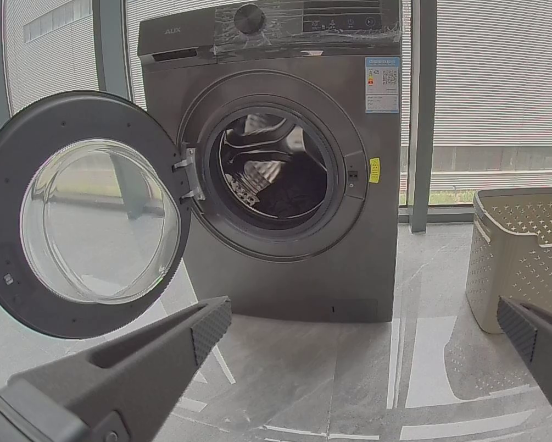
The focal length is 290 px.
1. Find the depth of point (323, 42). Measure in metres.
0.454 metres, roughly.
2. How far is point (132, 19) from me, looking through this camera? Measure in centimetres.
120.7 centimetres.
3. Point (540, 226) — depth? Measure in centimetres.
Approximately 64.8 centimetres.
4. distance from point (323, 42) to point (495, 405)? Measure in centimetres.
I get 86.6 centimetres.
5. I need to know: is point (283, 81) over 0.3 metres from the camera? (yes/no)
Yes
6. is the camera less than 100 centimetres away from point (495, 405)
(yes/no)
Yes
